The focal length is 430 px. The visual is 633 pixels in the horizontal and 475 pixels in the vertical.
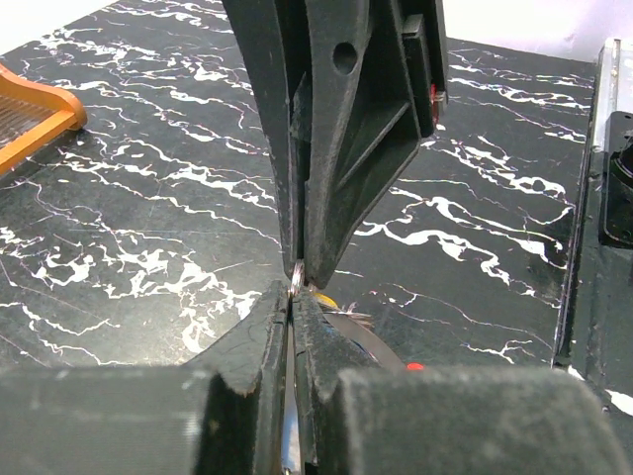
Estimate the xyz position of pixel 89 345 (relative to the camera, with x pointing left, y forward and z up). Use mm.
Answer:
(146, 266, -70)

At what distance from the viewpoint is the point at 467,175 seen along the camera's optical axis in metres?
0.389

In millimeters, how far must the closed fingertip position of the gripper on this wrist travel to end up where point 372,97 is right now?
81

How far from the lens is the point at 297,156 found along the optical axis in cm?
15.0

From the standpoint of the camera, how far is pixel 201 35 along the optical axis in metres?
0.592

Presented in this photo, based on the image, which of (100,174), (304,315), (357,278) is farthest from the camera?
(100,174)

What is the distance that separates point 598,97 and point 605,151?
0.367 ft

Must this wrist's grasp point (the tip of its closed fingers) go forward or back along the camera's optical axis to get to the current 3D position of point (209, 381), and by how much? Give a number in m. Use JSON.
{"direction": "back", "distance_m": 0.112}

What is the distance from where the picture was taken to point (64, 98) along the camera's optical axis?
40.1 cm

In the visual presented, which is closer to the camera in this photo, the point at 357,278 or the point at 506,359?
the point at 506,359

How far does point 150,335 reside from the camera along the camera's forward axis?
27.2cm

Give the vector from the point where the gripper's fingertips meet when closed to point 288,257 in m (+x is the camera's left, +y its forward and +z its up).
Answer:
(0.001, 0.009, 0.012)

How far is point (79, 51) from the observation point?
1.827ft

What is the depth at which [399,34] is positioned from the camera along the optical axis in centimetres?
14.5

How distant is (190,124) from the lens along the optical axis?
1.445 ft

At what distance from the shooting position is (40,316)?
0.918ft

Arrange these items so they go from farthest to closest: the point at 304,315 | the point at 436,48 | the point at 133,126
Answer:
1. the point at 133,126
2. the point at 436,48
3. the point at 304,315

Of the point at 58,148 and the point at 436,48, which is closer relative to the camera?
the point at 436,48

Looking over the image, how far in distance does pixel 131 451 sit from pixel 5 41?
730 mm

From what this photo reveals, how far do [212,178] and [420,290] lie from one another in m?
0.204

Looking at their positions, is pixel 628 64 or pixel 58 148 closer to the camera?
pixel 58 148

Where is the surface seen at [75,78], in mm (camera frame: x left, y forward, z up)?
(294, 506, 194)

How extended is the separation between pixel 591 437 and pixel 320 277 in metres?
0.126

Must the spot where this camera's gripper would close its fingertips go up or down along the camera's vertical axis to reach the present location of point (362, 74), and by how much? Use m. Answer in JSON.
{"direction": "up", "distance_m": 0.079}

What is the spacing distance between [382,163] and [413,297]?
14.4cm

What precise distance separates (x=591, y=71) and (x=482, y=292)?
15.61 inches

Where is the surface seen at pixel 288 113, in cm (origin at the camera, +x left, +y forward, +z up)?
(1.0, 14.7, 4.3)
